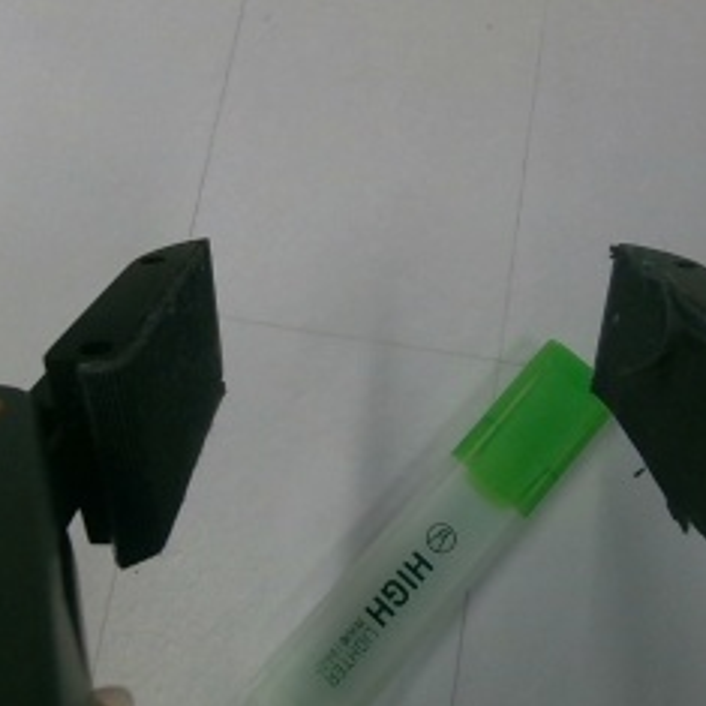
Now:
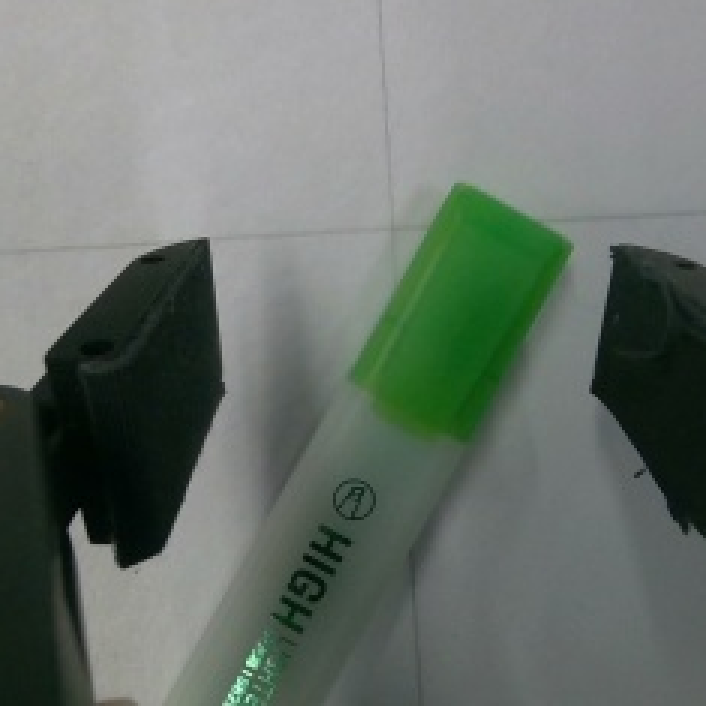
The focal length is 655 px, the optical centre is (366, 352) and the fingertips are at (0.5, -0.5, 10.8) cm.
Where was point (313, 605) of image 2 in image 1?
[397, 607]
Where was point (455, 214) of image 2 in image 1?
[546, 361]
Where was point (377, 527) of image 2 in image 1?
[454, 560]
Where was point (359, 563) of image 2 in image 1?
[436, 583]
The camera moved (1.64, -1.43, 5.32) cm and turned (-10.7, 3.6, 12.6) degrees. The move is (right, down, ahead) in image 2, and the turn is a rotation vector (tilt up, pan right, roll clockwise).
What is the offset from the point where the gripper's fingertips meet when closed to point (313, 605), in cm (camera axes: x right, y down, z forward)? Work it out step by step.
Match in image 1: (397, 607)
Lens distortion: small
With the camera's turn undone = (397, 607) rotated by (10.7, -3.6, -12.6) degrees = (394, 467)
Disparity in y = 467 - 605 = -138 px
Pixels from centre = 467 - 352 = 115 px
Depth = (focal length * move down - pixels from centre * move ahead) / disparity = (655 * (-1.43) - 115 * 5.32) / (-138) = (-936.65 - 611.8) / (-138) = -1548.45 / (-138) = 11.2 cm
Right of the camera = (x - centre x) * depth / focal length = (313 - 366) * 11.2 / 655 = -0.9 cm
Down from the camera = (y - centre y) * depth / focal length = (605 - 352) * 11.2 / 655 = 4.3 cm
Offset = (right, down, depth) - fingertips = (-0.9, 4.3, 11.2) - (0.5, -0.5, 10.8) = (-1.4, 4.8, 0.4) cm
If I closed now, would that point be between the fingertips? no
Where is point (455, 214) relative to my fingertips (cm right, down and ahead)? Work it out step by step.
Match in image 1: (546, 361)
Lens distortion: small
With the camera's turn undone = (546, 361) rotated by (10.7, -3.6, -12.6) degrees = (490, 204)
Disparity in x = 490 - 455 = 35 px
Pixels from centre = 490 - 366 = 124 px
Depth = (focal length * move right - pixels from centre * move ahead) / disparity = (655 * 1.64 - 124 * 5.32) / 35 = (1074.2 - 659.68) / 35 = 414.52 / 35 = 11.8 cm
Right of the camera = (x - centre x) * depth / focal length = (455 - 366) * 11.8 / 655 = 1.6 cm
Down from the camera = (y - centre y) * depth / focal length = (214 - 352) * 11.8 / 655 = -2.5 cm
Offset = (right, down, depth) - fingertips = (1.6, -2.5, 11.8) - (0.5, -0.5, 10.8) = (1.1, -2.0, 1.0) cm
If I closed now, would that point be between the fingertips? maybe
